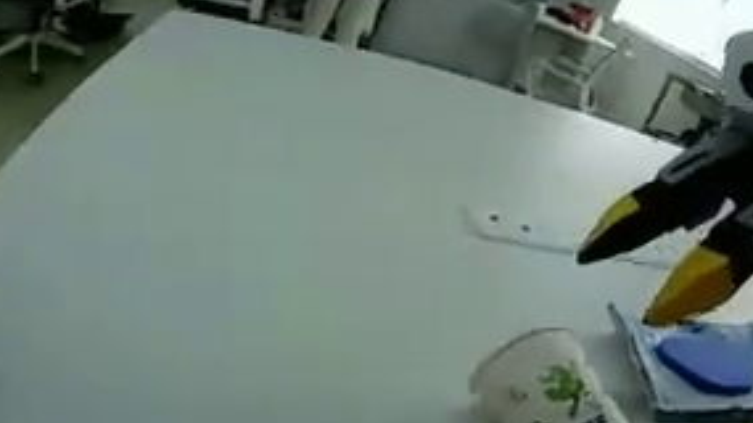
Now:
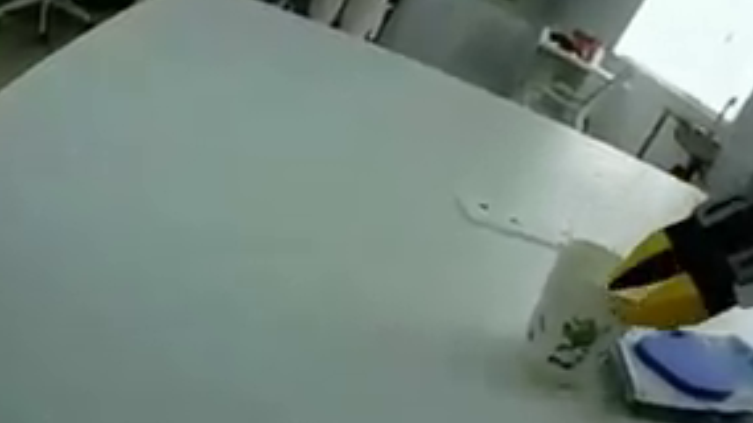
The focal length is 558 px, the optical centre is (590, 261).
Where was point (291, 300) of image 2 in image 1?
[313, 354]
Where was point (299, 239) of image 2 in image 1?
[313, 286]
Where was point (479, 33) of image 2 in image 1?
[475, 18]
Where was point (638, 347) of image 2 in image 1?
[658, 350]
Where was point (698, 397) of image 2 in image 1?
[721, 395]
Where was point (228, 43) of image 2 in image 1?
[219, 76]
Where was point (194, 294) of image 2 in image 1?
[217, 365]
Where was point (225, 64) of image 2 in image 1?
[219, 101]
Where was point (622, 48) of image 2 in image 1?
[620, 15]
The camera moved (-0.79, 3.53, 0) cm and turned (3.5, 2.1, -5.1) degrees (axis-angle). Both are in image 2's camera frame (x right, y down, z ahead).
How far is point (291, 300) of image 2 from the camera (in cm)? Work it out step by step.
In image 1: (313, 354)
Lens distortion: too large to triangulate
Depth by eye ≈ 28.6 cm
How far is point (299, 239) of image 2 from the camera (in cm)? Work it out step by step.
In image 1: (313, 286)
Lens distortion: too large to triangulate
Depth by eye ≈ 33.8 cm
